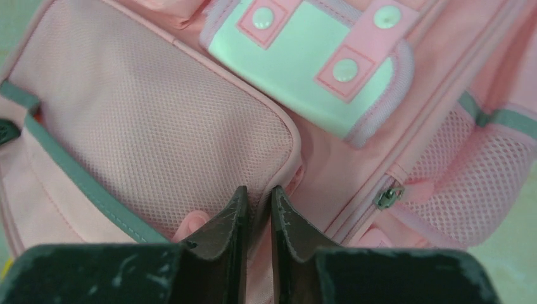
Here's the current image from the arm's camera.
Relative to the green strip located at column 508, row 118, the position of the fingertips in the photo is lower.
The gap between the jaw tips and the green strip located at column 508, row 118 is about 126 mm.
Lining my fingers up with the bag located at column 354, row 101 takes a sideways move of 43 mm right.
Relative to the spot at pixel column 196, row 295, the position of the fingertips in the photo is higher.
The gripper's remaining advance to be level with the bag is 17 mm.
